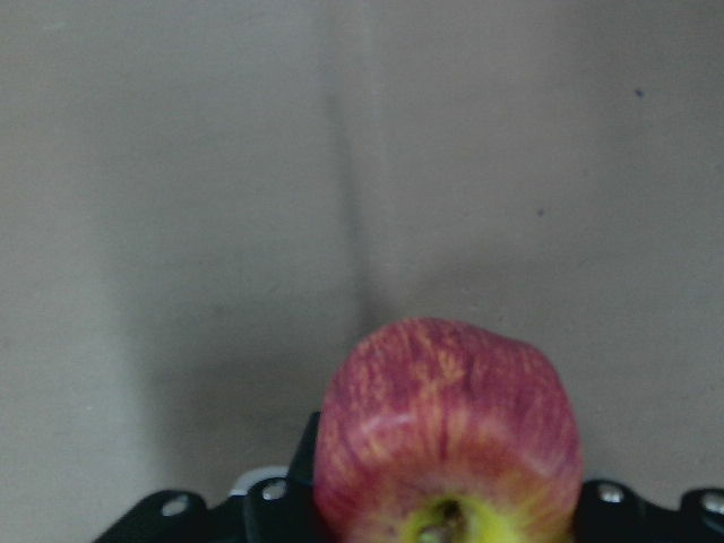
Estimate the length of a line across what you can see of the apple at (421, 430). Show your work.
True size: about 5.4 cm
Edges: (318, 430), (577, 430)
Size in pixels = 577 - 318 = 259 px
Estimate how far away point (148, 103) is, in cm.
15.0
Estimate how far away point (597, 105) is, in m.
0.143
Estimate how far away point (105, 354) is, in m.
0.166
